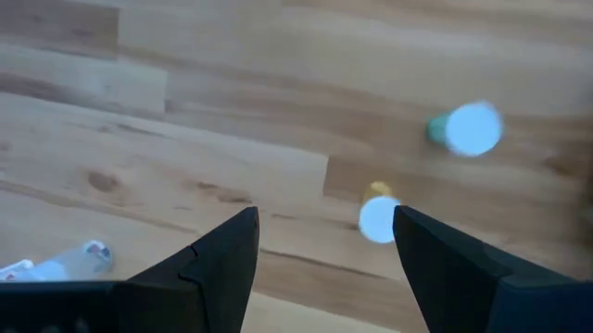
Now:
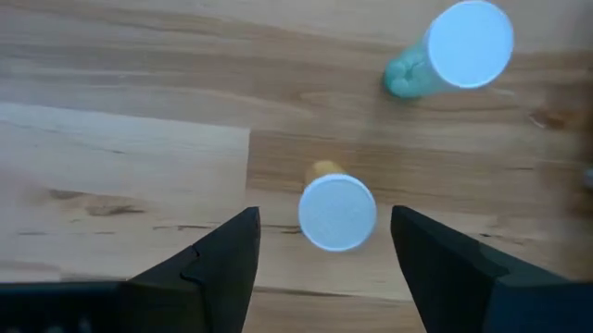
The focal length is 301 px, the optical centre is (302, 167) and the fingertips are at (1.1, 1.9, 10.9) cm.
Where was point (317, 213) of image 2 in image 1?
[372, 218]
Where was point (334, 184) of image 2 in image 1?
[388, 200]
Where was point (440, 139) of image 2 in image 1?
[469, 175]
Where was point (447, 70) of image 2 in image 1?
[458, 143]
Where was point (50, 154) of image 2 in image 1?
[201, 159]
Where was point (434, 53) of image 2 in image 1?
[450, 131]
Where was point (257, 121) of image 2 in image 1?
[335, 151]
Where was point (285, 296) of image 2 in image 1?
[343, 272]
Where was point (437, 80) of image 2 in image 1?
[454, 147]
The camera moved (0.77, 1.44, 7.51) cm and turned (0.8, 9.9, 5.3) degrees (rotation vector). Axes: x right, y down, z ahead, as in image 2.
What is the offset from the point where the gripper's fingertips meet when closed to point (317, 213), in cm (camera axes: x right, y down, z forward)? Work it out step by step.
Match in image 1: (372, 218)
Lens distortion: small
With the camera's turn undone = (372, 218) rotated by (-0.8, -9.9, -5.3) degrees = (323, 217)
Disparity in x = 323 - 317 = 6 px, too small to triangulate
Depth by eye ~ 9.8 cm
Right of the camera = (x - centre x) * depth / focal length = (317 - 302) * 9.8 / 301 = 0.5 cm
Down from the camera = (y - centre y) * depth / focal length = (213 - 167) * 9.8 / 301 = 1.5 cm
Offset = (right, down, depth) - fingertips = (0.5, 1.5, 9.8) - (1.1, 1.9, 10.9) = (-0.6, -0.4, -1.1) cm
Would closing now pinch that exact spot? yes
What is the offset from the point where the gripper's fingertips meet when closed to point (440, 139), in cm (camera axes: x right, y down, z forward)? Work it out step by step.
Match in image 1: (469, 175)
Lens distortion: small
With the camera's turn undone = (469, 175) rotated by (-0.8, -9.9, -5.3) degrees = (407, 166)
Disparity in x = 407 - 440 = -33 px
Pixels from centre = 407 - 302 = 105 px
Depth = (focal length * move right - pixels from centre * move ahead) / disparity = (301 * 0.77 - 105 * 7.51) / (-33) = (231.77 - 788.55) / (-33) = -556.78 / (-33) = 16.9 cm
Right of the camera = (x - centre x) * depth / focal length = (440 - 302) * 16.9 / 301 = 7.7 cm
Down from the camera = (y - centre y) * depth / focal length = (139 - 167) * 16.9 / 301 = -1.6 cm
Offset = (right, down, depth) - fingertips = (7.7, -1.6, 16.9) - (1.1, 1.9, 10.9) = (6.6, -3.5, 6.0) cm
Would closing now pinch that exact spot? no
